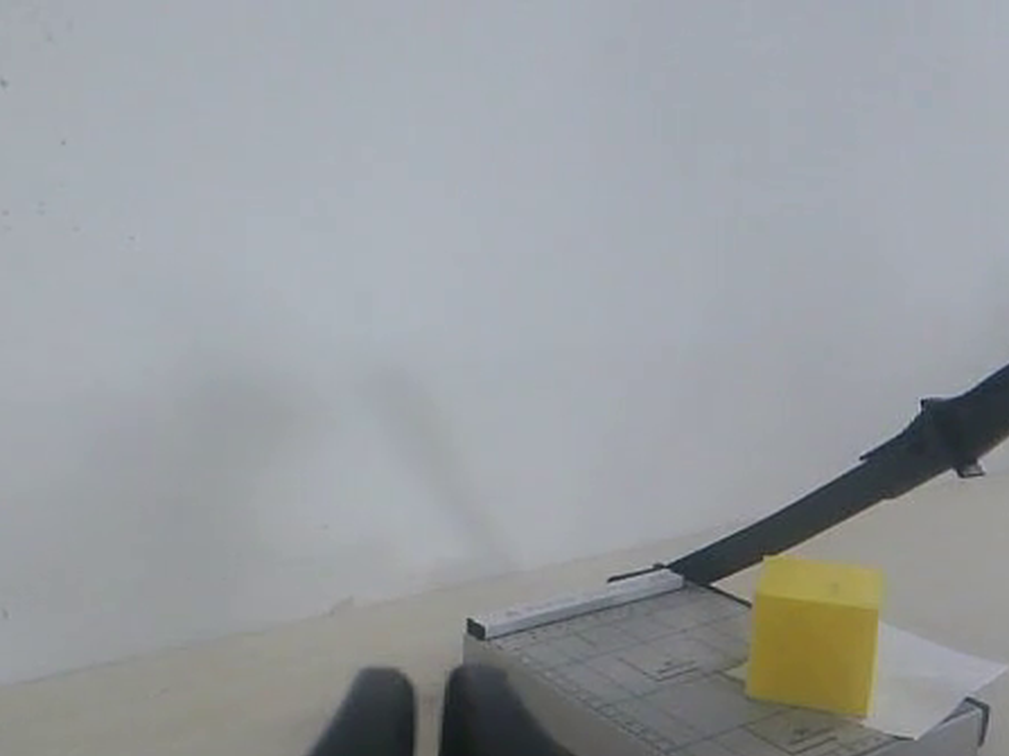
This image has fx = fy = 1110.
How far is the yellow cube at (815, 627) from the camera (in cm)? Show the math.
True size ≈ 7.6 cm
Opposite edges: (807, 705), (822, 564)
Size in the image = sqrt((822 - 807)^2 + (705 - 564)^2) = 142 px
Depth = focal length * true size / size in the image = 1110 * 7.6 / 142 = 59.4 cm
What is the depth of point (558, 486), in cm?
86.8
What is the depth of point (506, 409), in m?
0.82
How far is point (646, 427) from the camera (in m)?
0.89
